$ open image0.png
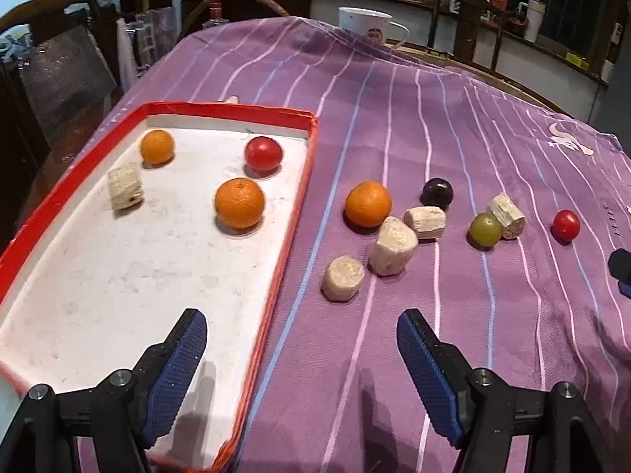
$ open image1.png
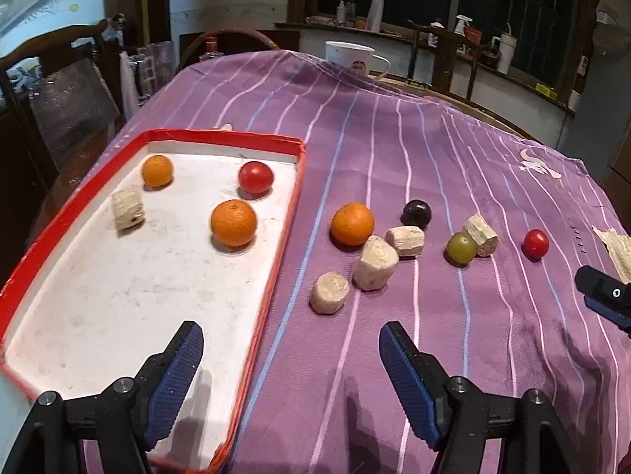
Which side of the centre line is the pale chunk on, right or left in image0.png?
left
